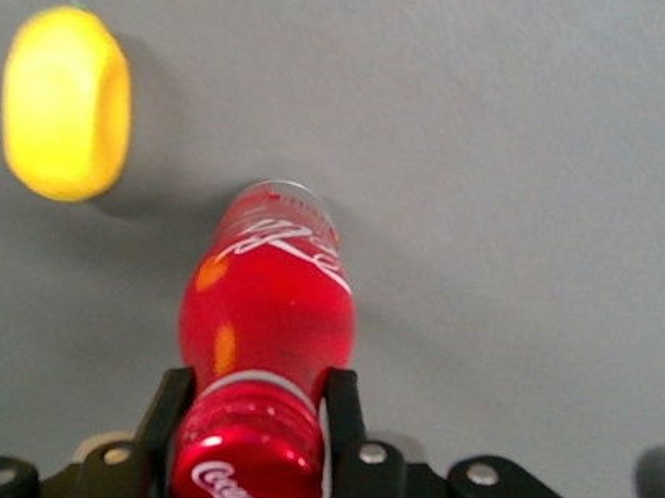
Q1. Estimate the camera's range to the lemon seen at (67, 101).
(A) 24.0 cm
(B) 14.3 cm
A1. (A) 24.0 cm

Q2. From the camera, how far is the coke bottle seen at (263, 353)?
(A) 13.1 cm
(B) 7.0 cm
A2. (A) 13.1 cm

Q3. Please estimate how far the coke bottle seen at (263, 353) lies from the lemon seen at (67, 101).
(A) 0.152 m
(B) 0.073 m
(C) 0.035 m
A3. (A) 0.152 m

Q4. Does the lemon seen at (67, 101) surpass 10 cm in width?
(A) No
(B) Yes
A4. (A) No

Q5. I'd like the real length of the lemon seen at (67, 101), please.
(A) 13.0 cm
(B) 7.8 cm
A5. (B) 7.8 cm

